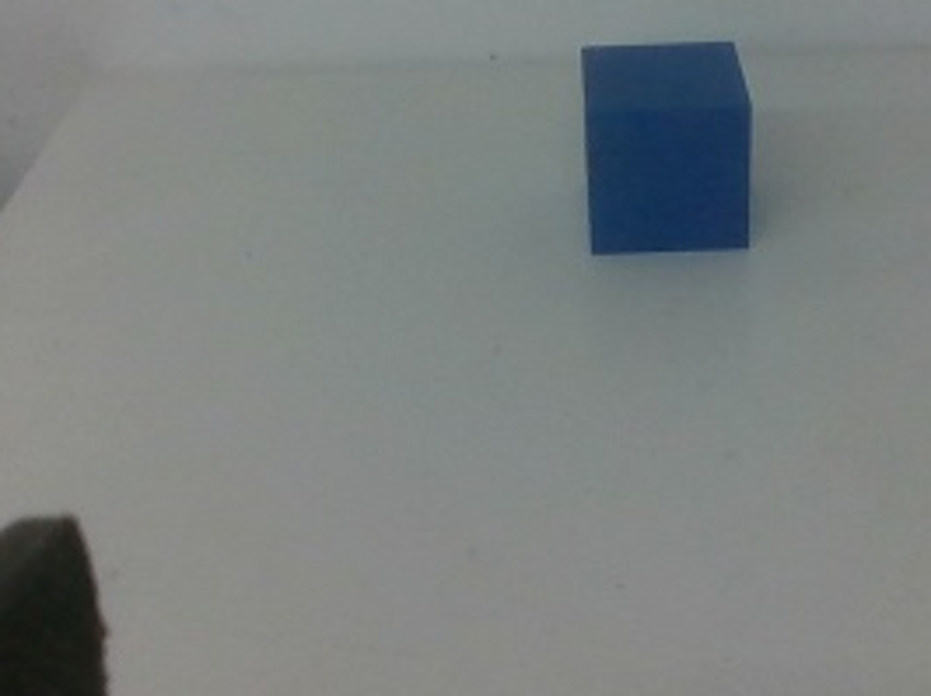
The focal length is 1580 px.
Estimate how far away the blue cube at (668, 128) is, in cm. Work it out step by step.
Real size ≈ 6.7 cm
Edge pixels: (664, 47), (674, 250)
Size in pixels = √((674 − 664)² + (250 − 47)²) = 203 px
Distance from the camera = focal length × real size / size in pixels = 1580 × 6.7 / 203 = 52.1 cm
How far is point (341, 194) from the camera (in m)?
0.558
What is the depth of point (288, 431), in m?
0.431
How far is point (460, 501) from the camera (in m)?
0.399
